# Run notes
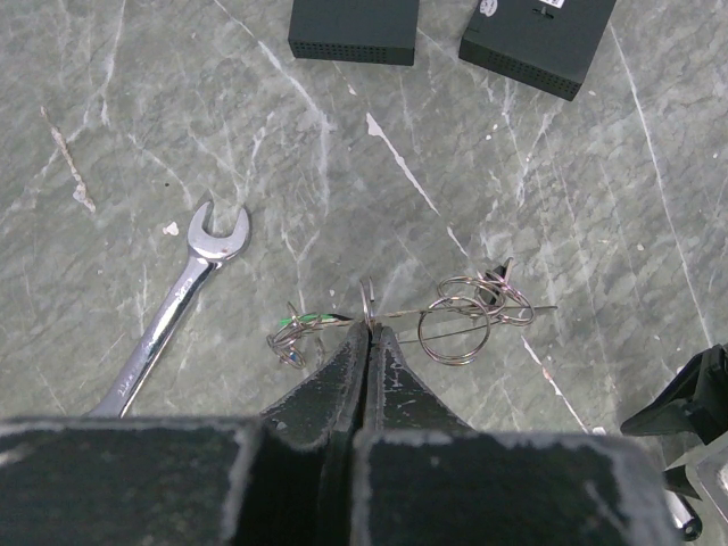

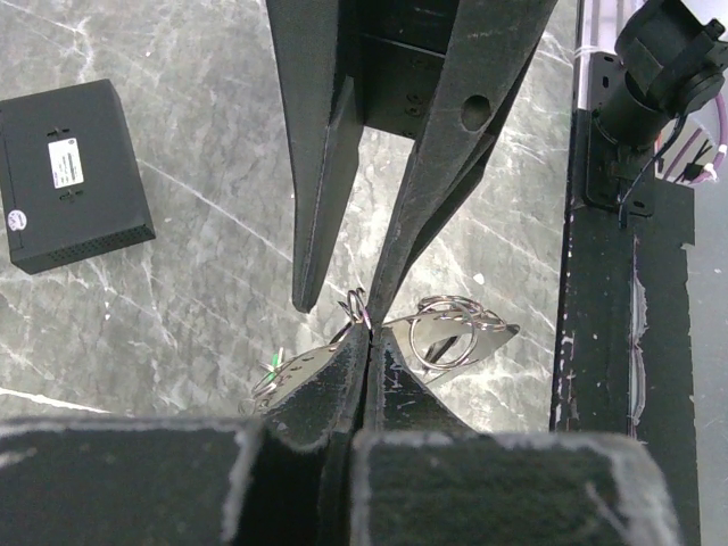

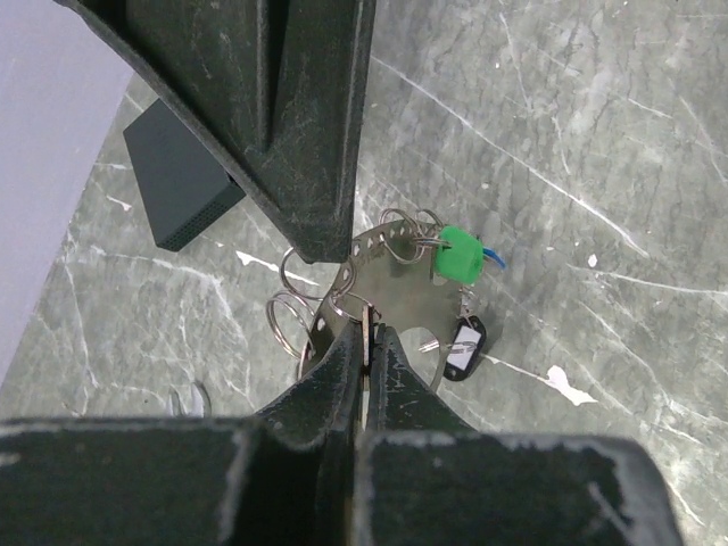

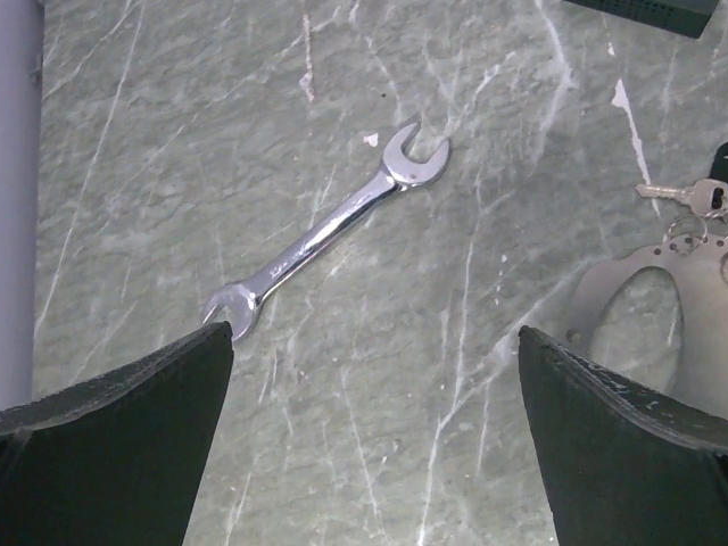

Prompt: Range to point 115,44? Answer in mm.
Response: 482 mm

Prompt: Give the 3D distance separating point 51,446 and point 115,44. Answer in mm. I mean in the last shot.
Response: 513 mm

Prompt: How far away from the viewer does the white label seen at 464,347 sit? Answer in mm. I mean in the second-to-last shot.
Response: 323 mm

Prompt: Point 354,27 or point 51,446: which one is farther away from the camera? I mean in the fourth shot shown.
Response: Point 354,27

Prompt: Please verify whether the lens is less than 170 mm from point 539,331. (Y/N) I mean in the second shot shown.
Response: N

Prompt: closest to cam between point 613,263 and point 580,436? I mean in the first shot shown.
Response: Point 580,436

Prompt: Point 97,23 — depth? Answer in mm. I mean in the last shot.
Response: 496 mm

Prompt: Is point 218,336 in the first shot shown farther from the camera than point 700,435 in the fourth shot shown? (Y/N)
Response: Y

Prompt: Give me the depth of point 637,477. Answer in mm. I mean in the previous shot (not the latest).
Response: 31 mm

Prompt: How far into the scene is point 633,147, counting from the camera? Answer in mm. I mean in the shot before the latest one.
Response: 315 mm

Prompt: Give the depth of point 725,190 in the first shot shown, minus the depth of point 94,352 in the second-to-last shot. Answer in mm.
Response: -171 mm

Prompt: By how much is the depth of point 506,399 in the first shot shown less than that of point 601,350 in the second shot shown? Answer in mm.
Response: 55 mm

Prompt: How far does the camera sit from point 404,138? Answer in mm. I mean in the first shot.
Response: 391 mm

